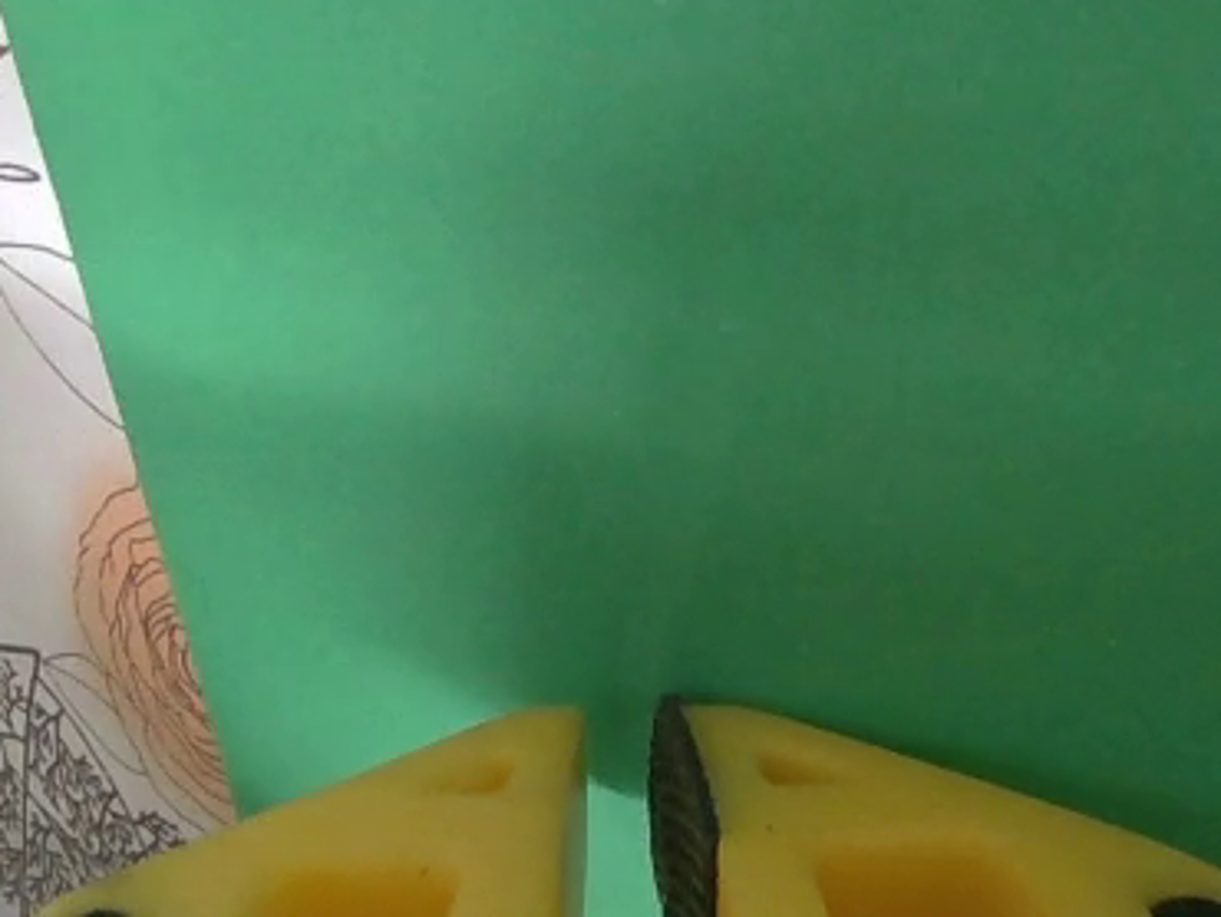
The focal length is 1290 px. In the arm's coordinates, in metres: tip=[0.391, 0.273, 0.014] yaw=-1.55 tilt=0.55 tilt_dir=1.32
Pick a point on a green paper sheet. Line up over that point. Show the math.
Green paper sheet: at (846, 219)
Going straight down, the gripper lands at: (647, 751)
Error right in the picture ≈ 0.015 m
Error up in the picture ≈ 0.043 m
Picture right, in the arm's axes = (cos(yaw), sin(yaw)) = (cos(-1.55), sin(-1.55)) = (0.021, -1.000)
Picture up, in the arm's axes = (-sin(yaw), cos(yaw)) = (1.000, 0.021)
Move = error right × picture right + error up × picture up = 0.015 × (0.021, -1.000) + 0.043 × (1.000, 0.021) = (0.043, -0.014) m
Target = tip + move = (0.391, 0.273) + (0.043, -0.014) = (0.434, 0.259) m
Length of the move = √(0.043² + (-0.014)²) = 0.045 m
Lined up already (within 0.02 m)? 0.045 ≥ 0.02, so no
